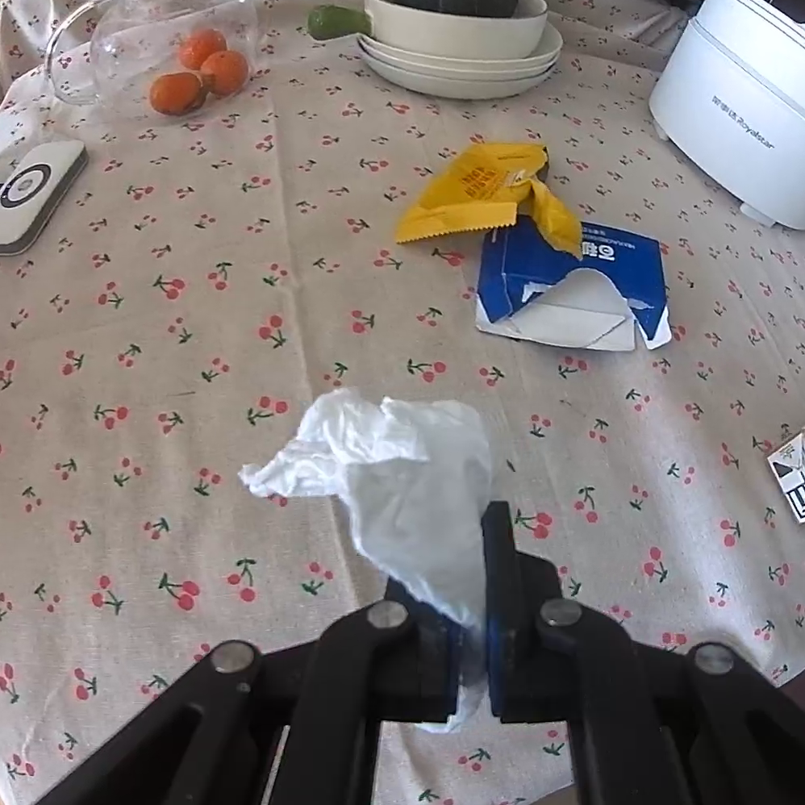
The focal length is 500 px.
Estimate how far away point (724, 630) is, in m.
0.20
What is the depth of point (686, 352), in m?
0.27
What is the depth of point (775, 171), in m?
0.33
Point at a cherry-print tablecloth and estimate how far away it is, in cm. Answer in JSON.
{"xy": [170, 368], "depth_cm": 20.1}
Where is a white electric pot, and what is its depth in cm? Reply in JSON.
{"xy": [769, 126], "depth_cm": 30.7}
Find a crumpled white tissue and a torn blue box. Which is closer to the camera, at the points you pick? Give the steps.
Crumpled white tissue: pixel (406, 473), depth ≈ 10.2 cm
Torn blue box: pixel (574, 281), depth ≈ 24.9 cm
Comparison: 10.2 < 24.9
Closer to the camera: crumpled white tissue
